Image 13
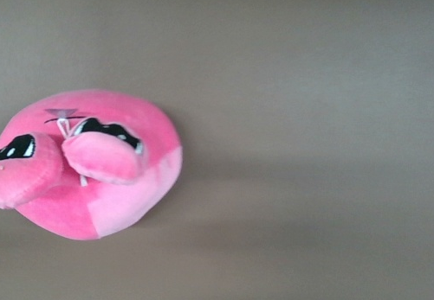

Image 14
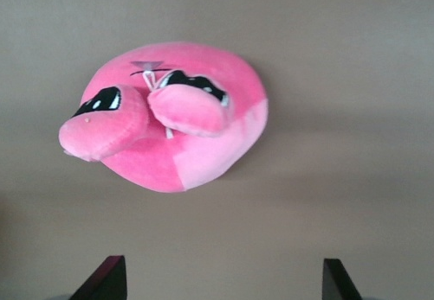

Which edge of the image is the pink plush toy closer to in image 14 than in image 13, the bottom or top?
top
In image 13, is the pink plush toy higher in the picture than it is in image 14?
no
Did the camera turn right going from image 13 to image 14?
no
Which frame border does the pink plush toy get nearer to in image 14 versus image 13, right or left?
right
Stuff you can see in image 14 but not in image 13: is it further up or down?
down
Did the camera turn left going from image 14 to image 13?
no
